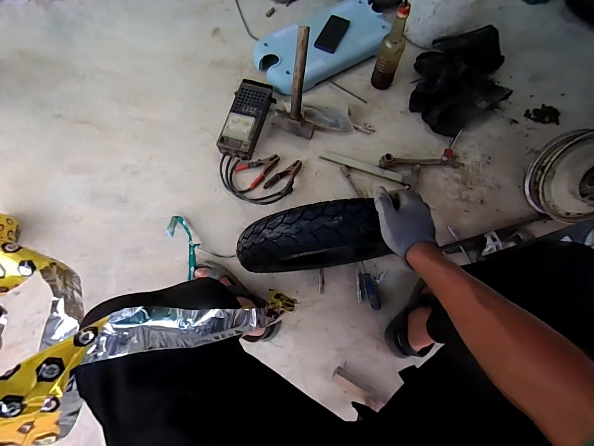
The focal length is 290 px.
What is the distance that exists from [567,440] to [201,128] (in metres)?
1.03

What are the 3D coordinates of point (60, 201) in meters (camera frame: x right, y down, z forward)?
(-0.718, -0.064, 0.887)

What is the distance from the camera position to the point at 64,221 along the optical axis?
0.87 metres

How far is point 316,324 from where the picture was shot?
0.81m

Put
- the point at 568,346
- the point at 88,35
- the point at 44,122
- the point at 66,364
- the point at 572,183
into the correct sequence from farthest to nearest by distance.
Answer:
the point at 88,35, the point at 44,122, the point at 572,183, the point at 568,346, the point at 66,364

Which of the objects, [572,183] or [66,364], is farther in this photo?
[572,183]

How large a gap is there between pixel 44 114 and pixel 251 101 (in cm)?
71.3

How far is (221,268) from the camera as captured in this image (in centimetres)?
79.6

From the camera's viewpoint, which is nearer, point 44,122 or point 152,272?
point 152,272

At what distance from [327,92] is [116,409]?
1.01 metres

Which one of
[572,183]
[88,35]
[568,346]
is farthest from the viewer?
[88,35]

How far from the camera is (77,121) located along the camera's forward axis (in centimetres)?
97.6

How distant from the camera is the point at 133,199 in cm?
89.8

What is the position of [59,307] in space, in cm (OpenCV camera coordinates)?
(-33.2, 11.7, 40.8)

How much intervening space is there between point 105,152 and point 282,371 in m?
0.86

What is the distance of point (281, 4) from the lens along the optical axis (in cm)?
115.6

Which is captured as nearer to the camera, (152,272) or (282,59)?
(152,272)

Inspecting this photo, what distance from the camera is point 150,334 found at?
12.85 inches

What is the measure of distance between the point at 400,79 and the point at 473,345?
3.207 feet

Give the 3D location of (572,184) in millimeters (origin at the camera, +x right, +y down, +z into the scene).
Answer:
(770, -107, 815)

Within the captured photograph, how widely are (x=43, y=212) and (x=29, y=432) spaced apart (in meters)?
0.84

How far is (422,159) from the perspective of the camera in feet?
3.17

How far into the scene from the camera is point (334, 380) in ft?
2.47
